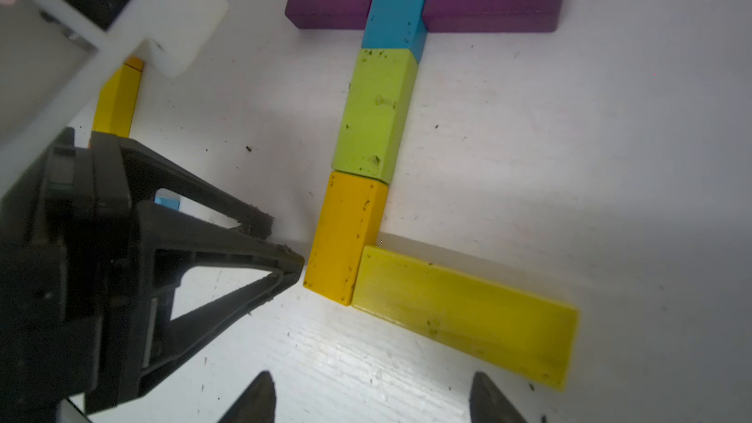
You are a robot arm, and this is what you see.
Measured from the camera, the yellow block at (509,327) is 121 mm away.
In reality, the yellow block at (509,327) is 29 mm wide.
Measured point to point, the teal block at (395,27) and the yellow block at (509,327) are 139 mm apart.
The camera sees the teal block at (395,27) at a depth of 155 mm.
